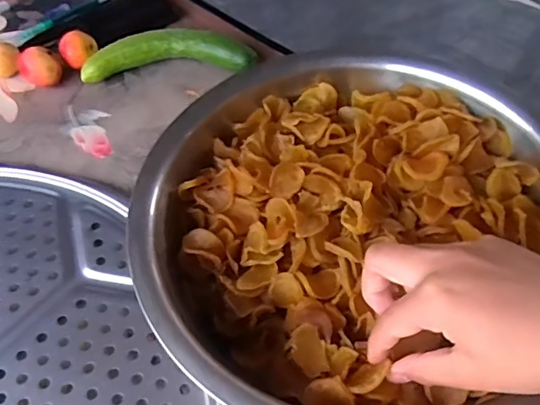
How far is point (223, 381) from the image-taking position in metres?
0.277

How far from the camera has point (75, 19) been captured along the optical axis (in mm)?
614

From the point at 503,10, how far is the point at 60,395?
6.551 feet

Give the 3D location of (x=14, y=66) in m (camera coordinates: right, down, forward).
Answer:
(-0.273, -0.146, 0.549)

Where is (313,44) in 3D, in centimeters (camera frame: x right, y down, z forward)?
(16.5, -60.0, 195.0)

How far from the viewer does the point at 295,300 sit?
0.338 m

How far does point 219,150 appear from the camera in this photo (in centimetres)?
40.7

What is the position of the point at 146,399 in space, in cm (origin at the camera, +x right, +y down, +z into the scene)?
(-8.6, 13.7, 35.6)

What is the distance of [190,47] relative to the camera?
0.548 meters

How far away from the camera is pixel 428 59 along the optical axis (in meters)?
2.018

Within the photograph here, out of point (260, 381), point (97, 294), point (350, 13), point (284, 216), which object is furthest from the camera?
point (350, 13)

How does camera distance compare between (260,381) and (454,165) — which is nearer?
(260,381)

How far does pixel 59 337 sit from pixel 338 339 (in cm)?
21.1

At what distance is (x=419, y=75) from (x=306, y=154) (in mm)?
115

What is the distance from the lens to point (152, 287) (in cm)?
31.4

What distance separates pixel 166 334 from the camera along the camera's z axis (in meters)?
0.293

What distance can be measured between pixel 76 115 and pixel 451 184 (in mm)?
378

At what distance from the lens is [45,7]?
2.106ft

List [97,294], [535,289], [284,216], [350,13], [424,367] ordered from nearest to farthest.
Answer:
[535,289]
[424,367]
[284,216]
[97,294]
[350,13]

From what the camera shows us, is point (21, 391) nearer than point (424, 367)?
No

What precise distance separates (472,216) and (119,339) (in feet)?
0.885

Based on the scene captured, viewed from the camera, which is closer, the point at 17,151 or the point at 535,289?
the point at 535,289

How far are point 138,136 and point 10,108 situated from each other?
148mm
